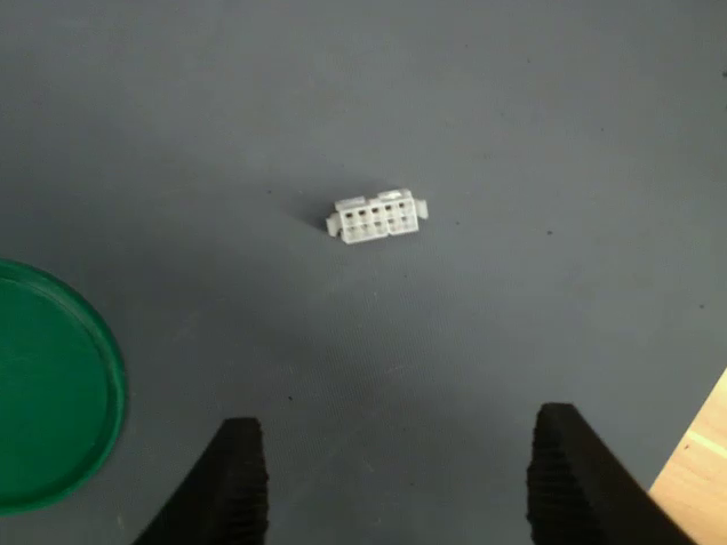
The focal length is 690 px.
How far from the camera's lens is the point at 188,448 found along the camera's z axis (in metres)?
0.237

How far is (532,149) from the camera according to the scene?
225mm

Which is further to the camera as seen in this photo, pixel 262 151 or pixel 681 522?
pixel 681 522

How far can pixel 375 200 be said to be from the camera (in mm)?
212

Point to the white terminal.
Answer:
(377,216)

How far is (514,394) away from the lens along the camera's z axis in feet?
0.794

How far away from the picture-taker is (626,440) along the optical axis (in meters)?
0.249

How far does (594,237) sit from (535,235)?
2.0 centimetres

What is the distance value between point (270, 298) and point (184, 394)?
4.4cm

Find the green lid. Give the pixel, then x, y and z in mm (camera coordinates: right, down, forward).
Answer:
(47, 399), at (-102, 41, 227)

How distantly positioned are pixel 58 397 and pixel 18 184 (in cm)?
6.9

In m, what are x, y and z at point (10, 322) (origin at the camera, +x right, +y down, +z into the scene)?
(-0.111, 0.016, 0.221)

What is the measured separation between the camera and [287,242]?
0.225m

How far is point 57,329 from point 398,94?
0.131m

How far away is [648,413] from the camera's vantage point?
0.811ft

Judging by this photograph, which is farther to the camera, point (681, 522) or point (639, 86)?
point (681, 522)

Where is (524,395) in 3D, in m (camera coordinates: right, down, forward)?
(0.056, 0.043, 0.242)

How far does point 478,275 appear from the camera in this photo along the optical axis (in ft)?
0.762
